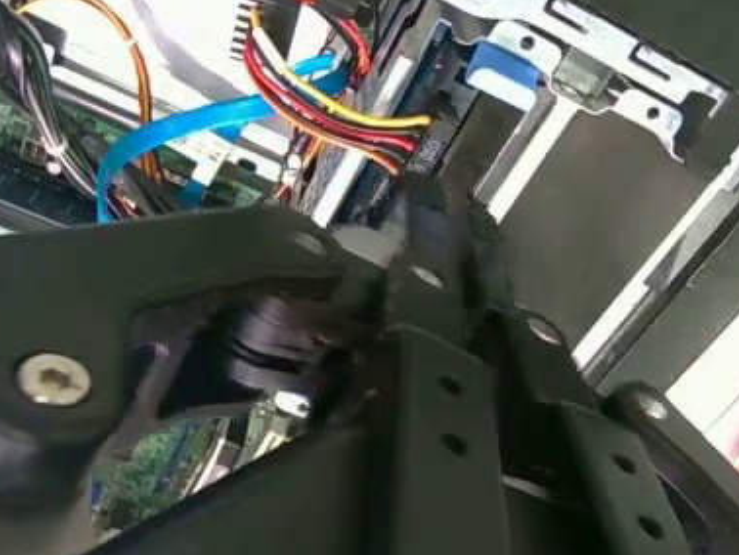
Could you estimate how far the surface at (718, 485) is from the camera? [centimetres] 10.5 centimetres
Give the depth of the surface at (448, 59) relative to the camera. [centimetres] 18.7 centimetres
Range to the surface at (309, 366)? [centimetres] 11.1 centimetres
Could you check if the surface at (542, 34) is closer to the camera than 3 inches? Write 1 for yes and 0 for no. 0
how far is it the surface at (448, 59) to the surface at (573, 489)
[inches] 4.9 inches
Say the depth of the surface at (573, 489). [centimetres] 9.1 centimetres
